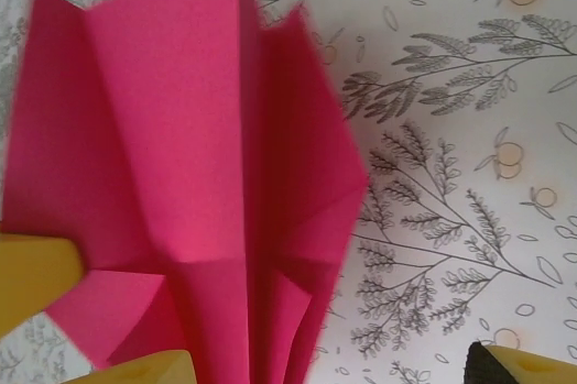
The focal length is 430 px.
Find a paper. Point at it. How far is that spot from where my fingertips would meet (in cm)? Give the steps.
Where the fingertips would meet: pixel (333, 366), depth ≈ 9.3 cm
Paper: pixel (196, 164), depth ≈ 14.0 cm
Ahead = object depth - fingertip depth = 14.0 - 9.3 = 4.7 cm
Right of the fingertips ≈ -4.4 cm
Down from the fingertips ≈ -4.8 cm
Total distance = √(ahead² + right² + down²) = √(4.7² + (-4.4)² + (-4.8)²) = 8.0 cm
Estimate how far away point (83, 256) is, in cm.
14.3
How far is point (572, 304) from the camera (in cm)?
14.8
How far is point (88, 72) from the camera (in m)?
0.147
